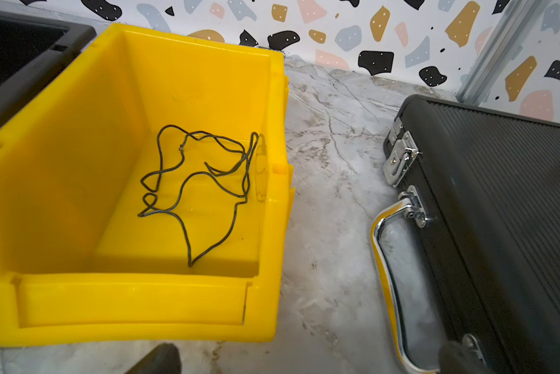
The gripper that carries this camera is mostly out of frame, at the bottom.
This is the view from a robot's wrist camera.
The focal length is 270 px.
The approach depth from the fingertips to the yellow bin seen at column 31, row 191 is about 4.3 cm.
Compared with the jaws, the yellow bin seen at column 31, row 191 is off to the left.
